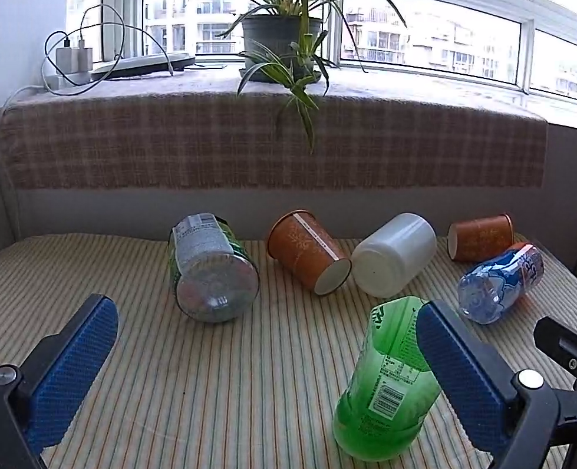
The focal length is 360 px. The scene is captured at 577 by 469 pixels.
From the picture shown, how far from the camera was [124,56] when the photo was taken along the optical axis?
3.221ft

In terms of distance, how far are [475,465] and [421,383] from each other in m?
0.134

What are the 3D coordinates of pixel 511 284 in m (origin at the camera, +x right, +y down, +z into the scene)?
(0.237, 0.058, 0.331)

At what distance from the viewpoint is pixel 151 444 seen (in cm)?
22.4

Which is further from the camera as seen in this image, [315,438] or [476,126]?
[476,126]

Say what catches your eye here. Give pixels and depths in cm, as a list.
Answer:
- desk (204, 391): 27.5 cm

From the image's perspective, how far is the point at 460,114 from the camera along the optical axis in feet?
1.585

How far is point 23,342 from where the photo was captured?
278 mm

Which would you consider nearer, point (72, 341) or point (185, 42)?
point (72, 341)

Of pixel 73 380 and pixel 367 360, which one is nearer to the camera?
pixel 73 380

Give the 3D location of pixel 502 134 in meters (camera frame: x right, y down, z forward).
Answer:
(0.355, -0.154, 0.507)

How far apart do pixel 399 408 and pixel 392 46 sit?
127.1 centimetres

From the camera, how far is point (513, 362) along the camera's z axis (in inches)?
11.94

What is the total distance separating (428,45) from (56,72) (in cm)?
122.2

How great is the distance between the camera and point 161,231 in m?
0.515

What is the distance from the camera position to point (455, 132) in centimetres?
49.7

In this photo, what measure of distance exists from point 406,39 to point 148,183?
3.648 ft

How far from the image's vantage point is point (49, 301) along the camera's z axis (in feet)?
1.093
